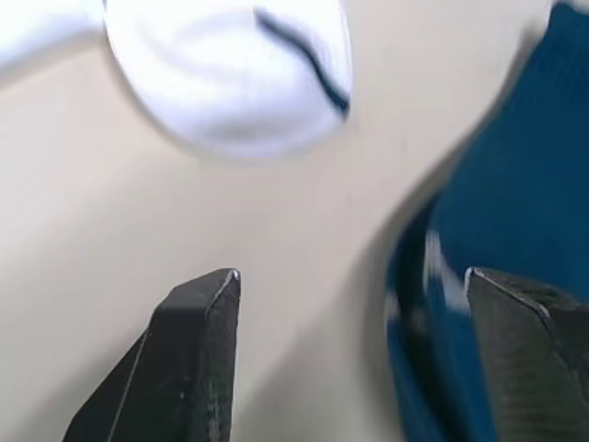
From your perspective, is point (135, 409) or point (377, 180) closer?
point (135, 409)

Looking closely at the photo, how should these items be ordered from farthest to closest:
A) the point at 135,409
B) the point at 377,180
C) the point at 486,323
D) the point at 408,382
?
the point at 377,180 → the point at 408,382 → the point at 486,323 → the point at 135,409

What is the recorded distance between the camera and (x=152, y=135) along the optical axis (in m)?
0.18

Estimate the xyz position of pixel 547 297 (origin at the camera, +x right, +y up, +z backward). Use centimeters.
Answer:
(3.4, -1.0, -7.9)

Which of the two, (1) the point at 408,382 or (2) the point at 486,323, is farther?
(1) the point at 408,382

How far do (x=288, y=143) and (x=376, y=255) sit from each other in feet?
0.15

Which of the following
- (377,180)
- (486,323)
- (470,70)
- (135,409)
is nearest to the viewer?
(135,409)

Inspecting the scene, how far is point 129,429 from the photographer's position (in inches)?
2.39

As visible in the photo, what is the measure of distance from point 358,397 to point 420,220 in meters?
0.06

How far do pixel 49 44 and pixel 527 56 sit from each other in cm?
19.7

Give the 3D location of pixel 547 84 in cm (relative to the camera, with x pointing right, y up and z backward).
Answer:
(10.1, 5.5, -23.7)

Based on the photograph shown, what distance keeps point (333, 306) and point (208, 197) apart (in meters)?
0.05

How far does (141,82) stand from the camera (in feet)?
0.59

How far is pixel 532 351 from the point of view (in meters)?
0.07

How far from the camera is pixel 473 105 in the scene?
0.23 metres

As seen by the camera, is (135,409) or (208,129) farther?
(208,129)

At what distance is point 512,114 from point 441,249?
0.08 meters

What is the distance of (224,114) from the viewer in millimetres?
186

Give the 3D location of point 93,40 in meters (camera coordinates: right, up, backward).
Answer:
(-0.063, 0.057, -0.188)

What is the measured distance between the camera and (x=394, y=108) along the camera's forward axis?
217 millimetres

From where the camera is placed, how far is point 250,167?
0.602ft

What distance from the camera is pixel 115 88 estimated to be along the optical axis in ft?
0.60

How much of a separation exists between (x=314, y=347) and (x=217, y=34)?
0.362 ft
